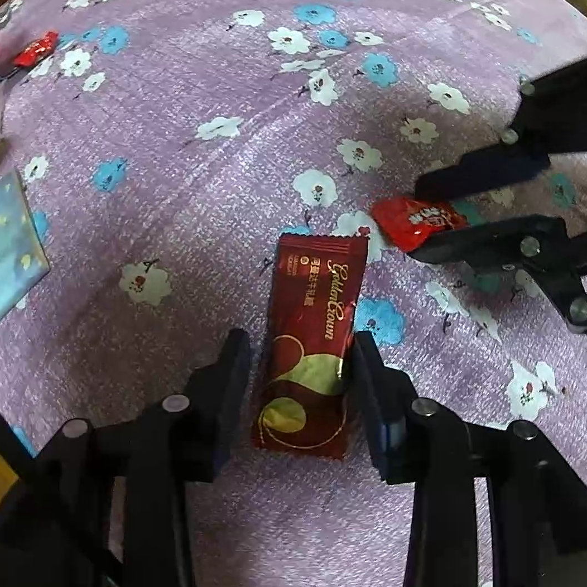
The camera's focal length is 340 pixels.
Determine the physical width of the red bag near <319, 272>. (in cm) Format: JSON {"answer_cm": 2.8}
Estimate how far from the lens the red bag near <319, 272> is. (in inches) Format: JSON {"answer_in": 5.0}
